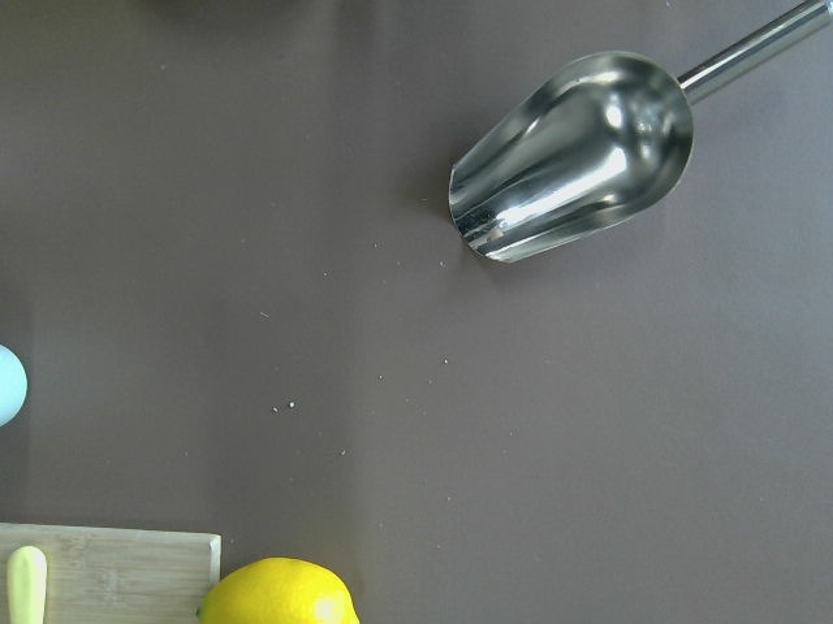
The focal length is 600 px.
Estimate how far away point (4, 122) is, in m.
0.394
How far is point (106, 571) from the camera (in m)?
0.379
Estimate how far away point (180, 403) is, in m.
0.389
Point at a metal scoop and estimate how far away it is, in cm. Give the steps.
Location: (594, 148)
Edges: (596, 55), (685, 165)
Span in pixels = √((685 − 596)² + (165 − 55)²) = 141 px
True span ≈ 8.3 cm
Depth = focal length × true span ÷ span in pixels = 600 × 8.3 ÷ 141 = 35.3 cm
